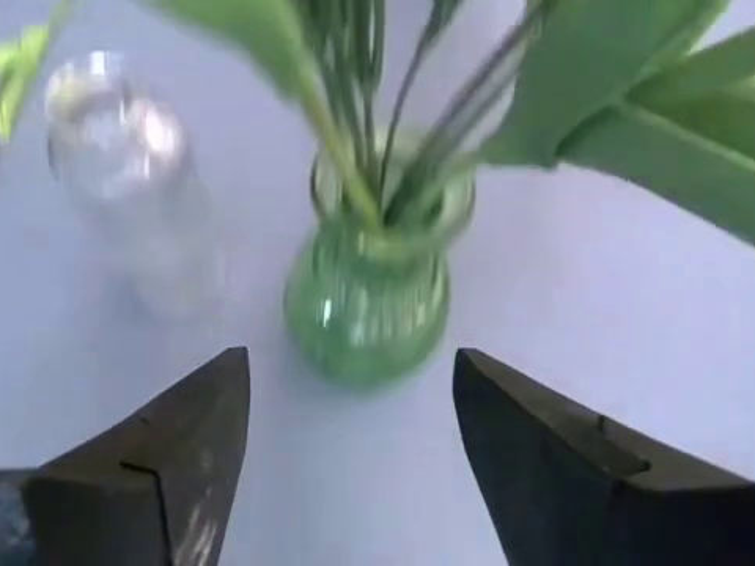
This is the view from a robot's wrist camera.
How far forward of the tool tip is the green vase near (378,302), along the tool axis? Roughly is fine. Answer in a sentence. The gripper's remaining advance to be level with the green vase near (378,302) is 0.07 m.
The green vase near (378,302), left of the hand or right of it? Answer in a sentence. The side of the gripper that the green vase near (378,302) is on is the right.
